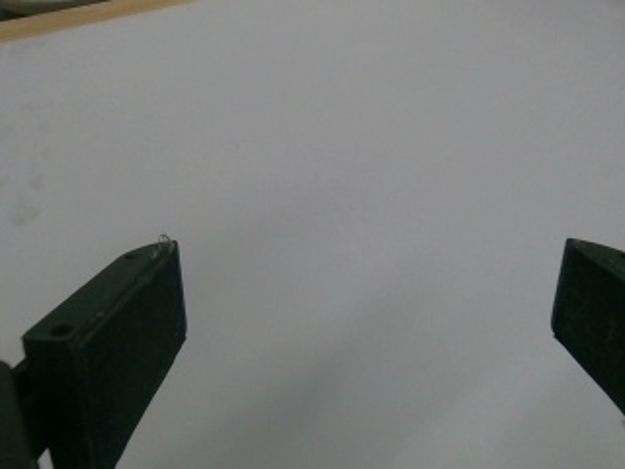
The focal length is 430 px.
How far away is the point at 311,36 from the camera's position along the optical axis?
315 mm

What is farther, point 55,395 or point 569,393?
point 569,393

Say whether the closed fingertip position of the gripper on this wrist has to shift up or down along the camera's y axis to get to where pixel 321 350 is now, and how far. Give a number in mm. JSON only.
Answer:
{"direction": "down", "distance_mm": 36}

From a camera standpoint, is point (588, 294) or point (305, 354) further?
point (305, 354)

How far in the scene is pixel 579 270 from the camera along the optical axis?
0.09 meters

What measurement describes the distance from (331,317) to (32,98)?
0.760 ft

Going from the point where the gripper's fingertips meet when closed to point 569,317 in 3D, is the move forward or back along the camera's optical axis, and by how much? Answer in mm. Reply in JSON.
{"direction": "back", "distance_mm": 24}

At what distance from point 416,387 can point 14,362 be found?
0.480 ft

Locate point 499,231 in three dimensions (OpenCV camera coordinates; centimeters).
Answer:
(8.8, -0.1, 19.6)

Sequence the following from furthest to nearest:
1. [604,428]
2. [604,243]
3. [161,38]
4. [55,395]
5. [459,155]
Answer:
[161,38] > [459,155] > [604,243] > [604,428] > [55,395]

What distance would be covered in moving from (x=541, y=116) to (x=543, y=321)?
147 mm

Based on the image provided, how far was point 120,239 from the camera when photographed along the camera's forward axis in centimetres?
19.3

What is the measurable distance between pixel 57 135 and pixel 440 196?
0.692ft

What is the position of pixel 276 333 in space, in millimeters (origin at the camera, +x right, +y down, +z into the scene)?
(-14, 38, 164)

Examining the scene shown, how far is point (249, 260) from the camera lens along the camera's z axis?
0.19m

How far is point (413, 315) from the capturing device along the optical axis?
0.17 meters

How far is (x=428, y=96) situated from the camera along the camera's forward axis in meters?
0.27

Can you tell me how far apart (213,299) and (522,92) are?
0.23m

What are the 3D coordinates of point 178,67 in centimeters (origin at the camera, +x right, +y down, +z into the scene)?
(-8.9, -11.2, 28.5)

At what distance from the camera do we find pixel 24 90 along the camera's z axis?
266 mm

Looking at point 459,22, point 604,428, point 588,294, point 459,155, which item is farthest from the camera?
point 459,22

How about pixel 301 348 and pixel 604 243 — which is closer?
pixel 301 348

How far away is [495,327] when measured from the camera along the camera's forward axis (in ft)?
0.54

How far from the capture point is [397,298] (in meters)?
0.17

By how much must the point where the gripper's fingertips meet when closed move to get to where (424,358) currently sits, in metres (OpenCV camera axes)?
(0.030, 0.039, 0.044)

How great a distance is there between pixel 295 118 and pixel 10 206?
153mm

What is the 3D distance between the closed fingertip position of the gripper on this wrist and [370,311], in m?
0.06
